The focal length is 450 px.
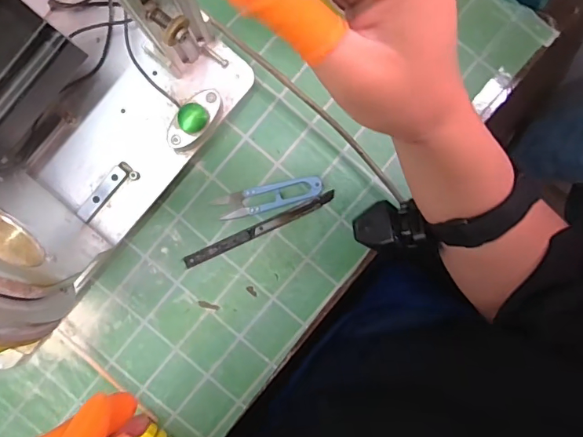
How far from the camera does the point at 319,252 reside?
42.1cm

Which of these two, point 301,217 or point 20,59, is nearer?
point 20,59

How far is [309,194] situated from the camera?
41.1 cm

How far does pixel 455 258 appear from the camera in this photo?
1.194 ft

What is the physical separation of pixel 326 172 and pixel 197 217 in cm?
12.5

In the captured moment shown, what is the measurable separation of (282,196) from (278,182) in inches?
0.53

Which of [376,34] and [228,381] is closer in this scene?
[376,34]

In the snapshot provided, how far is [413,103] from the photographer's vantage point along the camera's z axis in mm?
205

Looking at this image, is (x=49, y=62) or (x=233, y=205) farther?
(x=233, y=205)

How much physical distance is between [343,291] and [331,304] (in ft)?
0.054

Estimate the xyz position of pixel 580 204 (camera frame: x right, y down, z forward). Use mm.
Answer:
(445, -23, 730)

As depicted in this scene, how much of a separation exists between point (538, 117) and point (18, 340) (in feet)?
2.395

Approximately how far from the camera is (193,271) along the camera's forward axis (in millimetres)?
417

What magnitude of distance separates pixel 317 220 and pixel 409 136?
0.196 metres

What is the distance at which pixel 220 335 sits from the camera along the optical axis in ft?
1.388

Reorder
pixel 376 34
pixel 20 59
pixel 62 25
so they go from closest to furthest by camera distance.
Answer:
pixel 376 34 < pixel 20 59 < pixel 62 25

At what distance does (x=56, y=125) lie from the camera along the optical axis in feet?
1.241

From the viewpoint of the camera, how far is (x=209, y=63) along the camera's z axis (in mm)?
381

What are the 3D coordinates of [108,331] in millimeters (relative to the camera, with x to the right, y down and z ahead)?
(-172, 106, 418)

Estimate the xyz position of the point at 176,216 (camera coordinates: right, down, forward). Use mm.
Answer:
(-106, -2, 411)

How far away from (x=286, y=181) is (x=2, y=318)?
24.8cm

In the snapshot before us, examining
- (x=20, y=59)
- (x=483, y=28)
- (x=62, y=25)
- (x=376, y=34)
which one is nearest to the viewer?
(x=376, y=34)

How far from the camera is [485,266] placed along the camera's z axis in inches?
13.77
